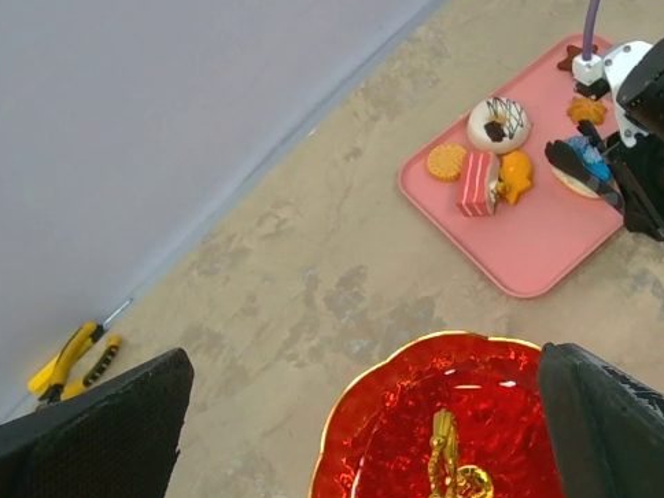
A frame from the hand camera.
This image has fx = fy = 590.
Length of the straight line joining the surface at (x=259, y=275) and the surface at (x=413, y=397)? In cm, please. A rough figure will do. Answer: The estimated distance from the surface at (x=413, y=397) to the surface at (x=259, y=275) is 38cm.
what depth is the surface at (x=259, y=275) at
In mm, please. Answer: Relative to the camera, the surface at (x=259, y=275) sits at a depth of 669mm.
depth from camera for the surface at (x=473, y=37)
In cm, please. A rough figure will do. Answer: Measured from the camera, the surface at (x=473, y=37) is 74cm away.
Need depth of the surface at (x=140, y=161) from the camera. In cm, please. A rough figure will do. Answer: From where the picture was taken, the surface at (x=140, y=161) is about 65cm away.
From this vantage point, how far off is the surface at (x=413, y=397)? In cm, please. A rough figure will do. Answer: Measured from the camera, the surface at (x=413, y=397) is 31cm away.
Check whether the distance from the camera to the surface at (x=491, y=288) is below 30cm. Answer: Nope
